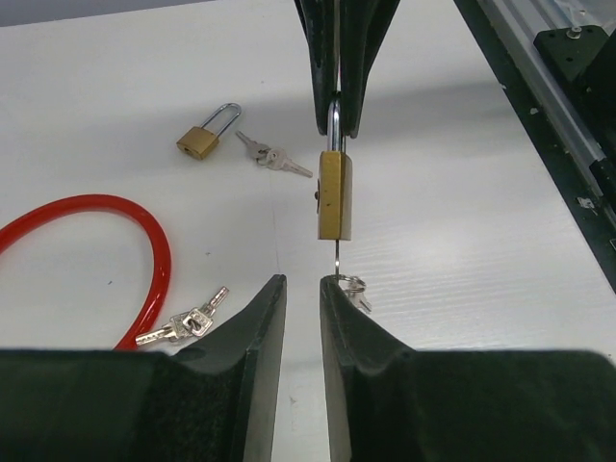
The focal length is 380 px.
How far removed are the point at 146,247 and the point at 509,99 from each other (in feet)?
1.256

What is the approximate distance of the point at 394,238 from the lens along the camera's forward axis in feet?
0.972

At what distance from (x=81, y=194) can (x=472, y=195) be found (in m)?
0.336

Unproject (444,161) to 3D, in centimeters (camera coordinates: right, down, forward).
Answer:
(11.9, -6.7, 33.2)

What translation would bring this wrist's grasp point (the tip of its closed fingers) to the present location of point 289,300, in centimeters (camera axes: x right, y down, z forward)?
(-1.2, 2.8, 12.6)

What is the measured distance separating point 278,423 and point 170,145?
0.866 feet

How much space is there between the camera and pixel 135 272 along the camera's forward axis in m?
0.293

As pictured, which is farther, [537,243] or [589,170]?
[589,170]

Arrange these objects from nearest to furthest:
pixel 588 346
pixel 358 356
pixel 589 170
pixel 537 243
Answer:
pixel 358 356 → pixel 588 346 → pixel 537 243 → pixel 589 170

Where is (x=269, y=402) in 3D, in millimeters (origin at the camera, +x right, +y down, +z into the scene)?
(-11, 46, 103)

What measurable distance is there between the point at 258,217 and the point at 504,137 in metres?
0.237

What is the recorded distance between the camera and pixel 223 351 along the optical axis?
0.254 ft

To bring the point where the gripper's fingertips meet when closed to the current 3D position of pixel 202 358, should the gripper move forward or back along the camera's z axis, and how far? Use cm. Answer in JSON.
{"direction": "back", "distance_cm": 7.7}

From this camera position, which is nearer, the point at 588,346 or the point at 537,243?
the point at 588,346

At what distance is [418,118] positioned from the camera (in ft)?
1.175

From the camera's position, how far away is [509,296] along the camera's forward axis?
26.9 centimetres

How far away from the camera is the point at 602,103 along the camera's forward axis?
333mm

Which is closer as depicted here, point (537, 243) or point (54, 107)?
point (537, 243)

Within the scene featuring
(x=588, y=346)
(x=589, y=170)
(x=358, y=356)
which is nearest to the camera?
(x=358, y=356)

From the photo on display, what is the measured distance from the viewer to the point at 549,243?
0.288 metres

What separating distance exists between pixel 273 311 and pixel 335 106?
0.082m

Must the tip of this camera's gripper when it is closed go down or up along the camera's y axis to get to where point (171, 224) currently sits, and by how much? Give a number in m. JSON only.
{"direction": "up", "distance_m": 0.029}

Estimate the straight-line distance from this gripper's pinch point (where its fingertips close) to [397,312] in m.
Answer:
0.140

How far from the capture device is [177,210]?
0.320m

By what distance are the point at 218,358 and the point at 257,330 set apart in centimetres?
2.0

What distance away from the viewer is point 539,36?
1.274 ft

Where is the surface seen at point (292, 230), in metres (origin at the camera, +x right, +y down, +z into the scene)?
(-0.015, -0.005, 0.304)
